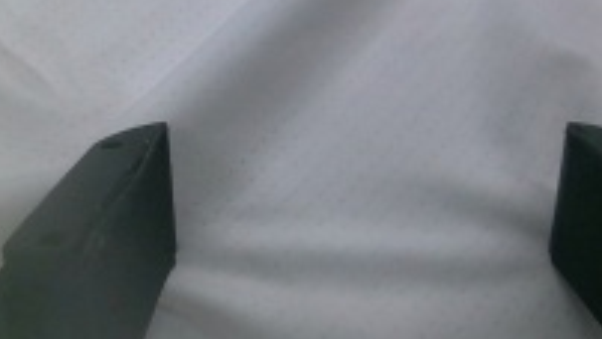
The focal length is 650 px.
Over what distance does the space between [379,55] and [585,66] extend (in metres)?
0.04

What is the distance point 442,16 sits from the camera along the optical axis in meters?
0.13

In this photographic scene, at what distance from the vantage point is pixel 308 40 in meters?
0.12

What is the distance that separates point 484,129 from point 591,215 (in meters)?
0.03

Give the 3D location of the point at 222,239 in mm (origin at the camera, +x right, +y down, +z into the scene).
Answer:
(-12, 11, 99)

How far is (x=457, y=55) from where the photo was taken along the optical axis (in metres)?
0.12

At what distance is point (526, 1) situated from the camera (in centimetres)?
12.9

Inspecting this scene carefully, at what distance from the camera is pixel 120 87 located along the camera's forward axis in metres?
0.12

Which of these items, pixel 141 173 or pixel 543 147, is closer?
pixel 141 173

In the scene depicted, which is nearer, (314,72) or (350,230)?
(350,230)

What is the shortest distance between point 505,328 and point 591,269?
1.5cm

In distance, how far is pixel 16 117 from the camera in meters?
0.11

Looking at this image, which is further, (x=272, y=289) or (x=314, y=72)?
(x=314, y=72)

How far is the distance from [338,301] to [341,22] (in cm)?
5.8

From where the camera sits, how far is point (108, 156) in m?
0.09

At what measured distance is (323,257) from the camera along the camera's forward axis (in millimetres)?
97

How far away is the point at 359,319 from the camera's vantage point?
0.09m

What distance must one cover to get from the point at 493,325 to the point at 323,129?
0.138 ft

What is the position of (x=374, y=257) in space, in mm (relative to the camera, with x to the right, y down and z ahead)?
(11, 13, 97)

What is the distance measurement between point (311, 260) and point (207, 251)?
0.02 m

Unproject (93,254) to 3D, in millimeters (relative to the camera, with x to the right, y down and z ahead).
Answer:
(-22, 9, 71)
